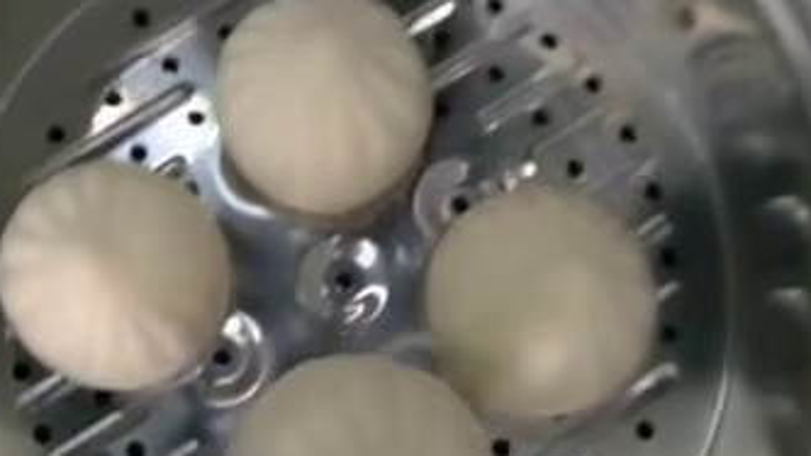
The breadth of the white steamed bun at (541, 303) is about seventy-two millimetres.
